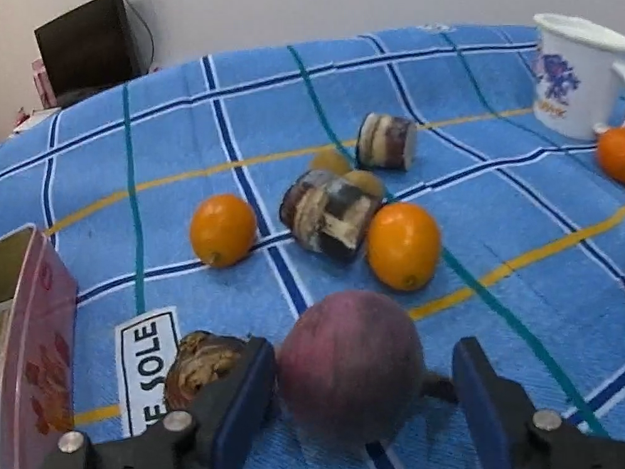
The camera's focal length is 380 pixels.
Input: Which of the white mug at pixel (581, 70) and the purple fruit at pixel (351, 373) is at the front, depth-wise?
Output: The purple fruit
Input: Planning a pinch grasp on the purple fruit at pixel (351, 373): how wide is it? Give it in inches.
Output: 1.6 in
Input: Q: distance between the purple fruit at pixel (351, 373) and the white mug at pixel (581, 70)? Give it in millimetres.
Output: 288 mm
